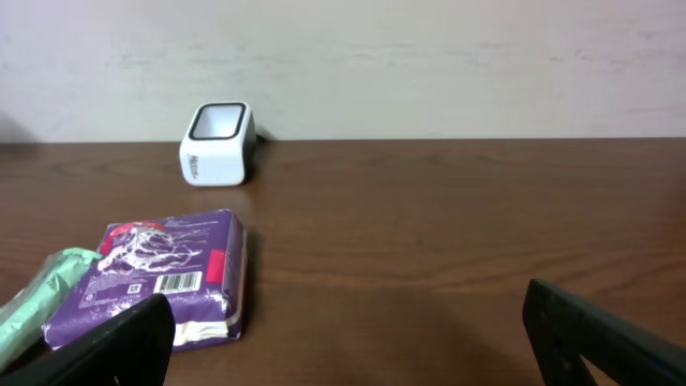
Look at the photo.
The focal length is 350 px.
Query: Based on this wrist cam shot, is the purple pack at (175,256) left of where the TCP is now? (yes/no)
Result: Yes.
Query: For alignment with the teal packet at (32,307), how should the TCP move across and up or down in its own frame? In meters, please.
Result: It's 0.247m left and 0.127m down in the gripper's frame.
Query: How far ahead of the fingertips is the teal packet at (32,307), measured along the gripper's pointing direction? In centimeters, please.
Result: 13.9cm more.
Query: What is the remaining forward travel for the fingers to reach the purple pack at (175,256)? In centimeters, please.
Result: I'd say 16.1cm.
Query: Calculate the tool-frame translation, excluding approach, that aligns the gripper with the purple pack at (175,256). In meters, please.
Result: The gripper should go 0.134m left and 0.093m down.
